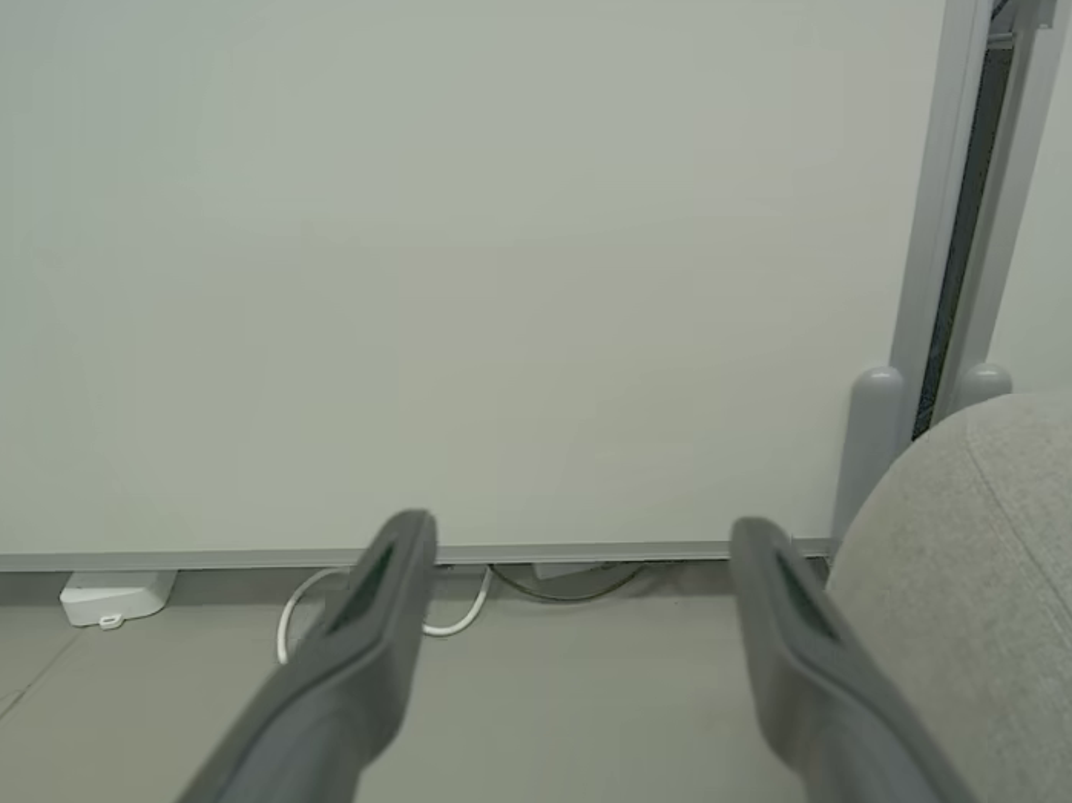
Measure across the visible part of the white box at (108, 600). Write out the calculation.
Actual span ≈ 10.0 cm
Edges: (60, 601), (167, 599)
Span in the image = √((167 - 60)² + (601 - 599)²) = 107 px
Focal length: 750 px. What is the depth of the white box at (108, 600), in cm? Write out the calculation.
Distance = focal length · actual span / span in the image = 750 · 10.0 / 107 = 70.1 cm
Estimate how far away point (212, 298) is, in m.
0.574
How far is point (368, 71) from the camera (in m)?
0.485
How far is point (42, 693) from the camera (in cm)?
67.2
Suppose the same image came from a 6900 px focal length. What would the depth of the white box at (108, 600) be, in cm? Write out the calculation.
Distance = focal length · actual span / span in the image = 6900 · 10.0 / 107 = 644.9 cm
